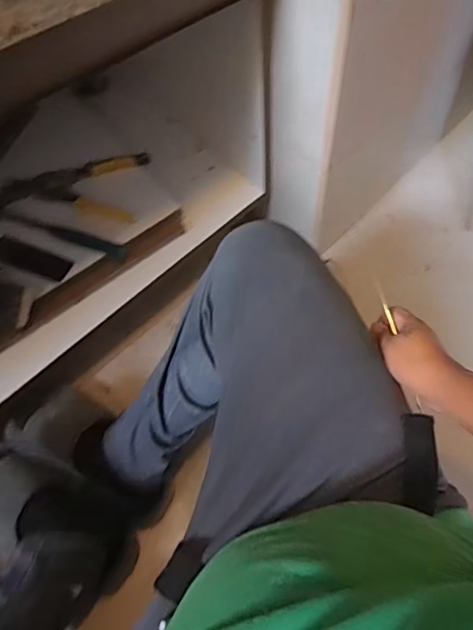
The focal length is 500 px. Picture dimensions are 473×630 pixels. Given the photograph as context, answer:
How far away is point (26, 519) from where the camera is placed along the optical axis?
2.603ft

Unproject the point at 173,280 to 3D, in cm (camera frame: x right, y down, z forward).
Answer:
(-10.4, -6.7, 89.5)

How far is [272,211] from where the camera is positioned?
3.125 feet

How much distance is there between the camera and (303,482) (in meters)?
0.49

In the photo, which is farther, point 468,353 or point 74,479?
point 468,353

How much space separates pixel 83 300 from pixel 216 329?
1.038 ft

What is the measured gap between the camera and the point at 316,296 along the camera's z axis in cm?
53.6

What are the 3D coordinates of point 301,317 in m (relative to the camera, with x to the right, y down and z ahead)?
(0.072, -0.001, 0.534)

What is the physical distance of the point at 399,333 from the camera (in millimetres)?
547

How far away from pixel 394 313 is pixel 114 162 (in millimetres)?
588

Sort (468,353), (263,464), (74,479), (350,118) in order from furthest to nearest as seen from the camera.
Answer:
(468,353) > (74,479) > (350,118) > (263,464)

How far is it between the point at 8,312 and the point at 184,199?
1.073 feet

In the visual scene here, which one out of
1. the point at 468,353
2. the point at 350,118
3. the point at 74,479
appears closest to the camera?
the point at 350,118

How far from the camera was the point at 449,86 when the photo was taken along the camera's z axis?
90.8cm

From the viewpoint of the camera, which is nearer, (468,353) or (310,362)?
(310,362)

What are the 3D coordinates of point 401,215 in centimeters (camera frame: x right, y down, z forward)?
(36.8, -22.0, 104.0)

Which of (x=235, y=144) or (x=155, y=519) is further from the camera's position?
(x=235, y=144)

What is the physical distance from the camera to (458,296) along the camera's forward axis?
3.139ft

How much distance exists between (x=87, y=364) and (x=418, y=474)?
2.050ft

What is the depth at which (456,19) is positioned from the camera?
2.294 ft

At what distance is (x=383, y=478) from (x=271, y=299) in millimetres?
205

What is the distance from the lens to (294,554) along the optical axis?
1.210ft

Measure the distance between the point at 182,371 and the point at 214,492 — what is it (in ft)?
0.67
